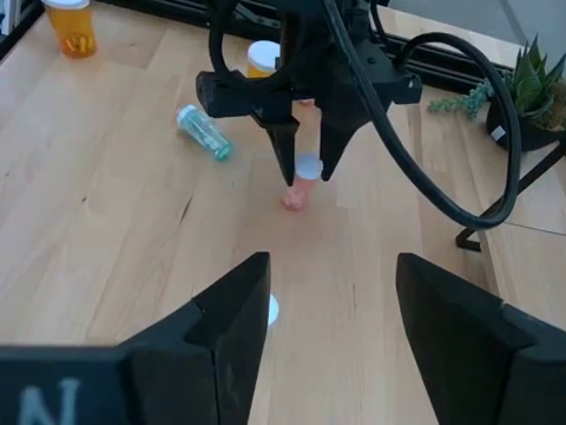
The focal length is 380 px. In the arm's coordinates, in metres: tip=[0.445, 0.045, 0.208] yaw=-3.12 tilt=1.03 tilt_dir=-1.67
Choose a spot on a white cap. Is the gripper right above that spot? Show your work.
White cap: at (263, 48)
Where the gripper would land: (252, 413)
Gap right in the image ≈ -0.024 m (measured parallel to the ground, though from here the point appears right of the landing spot)
Gap up in the image ≈ 0.336 m
Image right, in the arm's axes = (cos(yaw), sin(yaw)) = (cos(-3.12), sin(-3.12)) = (-1.000, -0.022)
Image up, in the arm's axes = (-sin(yaw), cos(yaw)) = (0.022, -1.000)
Move = gap right * image right + gap up * image up = -0.024 * (-1.000, -0.022) + 0.336 * (0.022, -1.000) = (0.031, -0.335) m
Target = tip + move = (0.445, 0.045) + (0.031, -0.335) = (0.476, -0.290) m
Length of the move = sqrt(0.031^2 + (-0.335)^2) = 0.336 m
Lined up (within 0.02 m)? 0.336 >= 0.02, so no
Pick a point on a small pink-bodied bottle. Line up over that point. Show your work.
Small pink-bodied bottle: at (310, 167)
Where the gripper would land: (252, 413)
Gap right in the image ≈ 0.032 m
Gap up in the image ≈ 0.193 m
Image right, in the arm's axes = (cos(yaw), sin(yaw)) = (cos(-3.12), sin(-3.12)) = (-1.000, -0.022)
Image up, in the arm's axes = (-sin(yaw), cos(yaw)) = (0.022, -1.000)
Move = gap right * image right + gap up * image up = 0.032 * (-1.000, -0.022) + 0.193 * (0.022, -1.000) = (-0.028, -0.194) m
Target = tip + move = (0.445, 0.045) + (-0.028, -0.194) = (0.417, -0.149) m
Length of the move = sqrt((-0.028)^2 + (-0.194)^2) = 0.196 m
Lined up already (within 0.02 m)? 0.196 >= 0.02, so no
